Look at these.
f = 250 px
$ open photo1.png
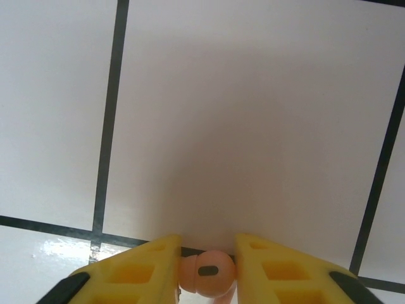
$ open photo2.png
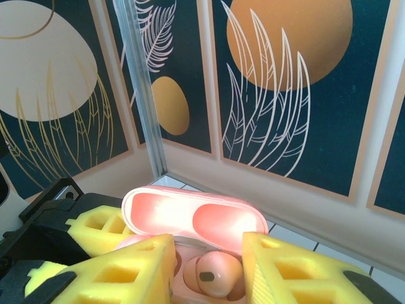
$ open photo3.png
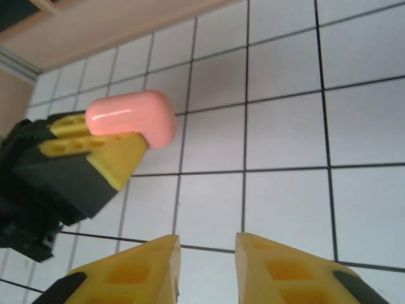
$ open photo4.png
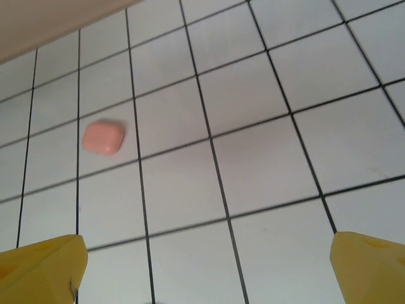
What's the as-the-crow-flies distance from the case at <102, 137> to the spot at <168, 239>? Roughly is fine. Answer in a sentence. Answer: distance from the case at <102, 137> to the spot at <168, 239> is roughly 16 cm
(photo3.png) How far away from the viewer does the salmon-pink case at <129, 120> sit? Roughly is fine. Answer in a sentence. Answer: The salmon-pink case at <129, 120> is at a depth of 16 cm.
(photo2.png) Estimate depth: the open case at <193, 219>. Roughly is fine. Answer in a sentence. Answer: The distance between the lens and the open case at <193, 219> is 10 cm.
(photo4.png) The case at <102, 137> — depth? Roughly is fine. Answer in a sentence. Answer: The case at <102, 137> lies at roughly 34 cm from the camera.
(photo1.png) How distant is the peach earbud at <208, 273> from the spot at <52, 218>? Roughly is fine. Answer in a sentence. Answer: Taking depth into account, the spot at <52, 218> and the peach earbud at <208, 273> are 6 cm apart.
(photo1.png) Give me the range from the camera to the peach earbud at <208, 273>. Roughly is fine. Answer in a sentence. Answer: The image puts the peach earbud at <208, 273> at a depth of 8 cm.
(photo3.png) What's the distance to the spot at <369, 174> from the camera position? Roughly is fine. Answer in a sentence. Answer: As far as I can tell, the spot at <369, 174> is 26 cm from the camera.
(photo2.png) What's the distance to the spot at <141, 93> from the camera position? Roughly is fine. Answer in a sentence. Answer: From where the picture was taken, the spot at <141, 93> is about 76 cm away.
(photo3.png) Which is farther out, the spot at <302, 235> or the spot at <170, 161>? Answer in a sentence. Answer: Of the spot at <302, 235> and the spot at <170, 161>, the one farther from the camera is the spot at <170, 161>.
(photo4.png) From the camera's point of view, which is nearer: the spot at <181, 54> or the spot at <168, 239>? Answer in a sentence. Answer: Of the spot at <181, 54> and the spot at <168, 239>, the lower depth value goes to the spot at <168, 239>.
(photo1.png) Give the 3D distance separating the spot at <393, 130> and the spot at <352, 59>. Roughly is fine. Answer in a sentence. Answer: distance from the spot at <393, 130> to the spot at <352, 59> is roughly 3 cm
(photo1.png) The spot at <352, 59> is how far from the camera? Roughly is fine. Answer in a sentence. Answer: From the lens, the spot at <352, 59> is about 8 cm away.
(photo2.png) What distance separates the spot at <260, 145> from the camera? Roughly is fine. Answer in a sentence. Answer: From where the picture was taken, the spot at <260, 145> is about 58 cm away.
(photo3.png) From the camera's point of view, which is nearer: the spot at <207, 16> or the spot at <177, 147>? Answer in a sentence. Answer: Of the spot at <207, 16> and the spot at <177, 147>, the one in front from the camera's view is the spot at <177, 147>.
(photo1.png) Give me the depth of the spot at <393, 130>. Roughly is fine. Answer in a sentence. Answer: In camera coordinates, the spot at <393, 130> has a depth of 9 cm.
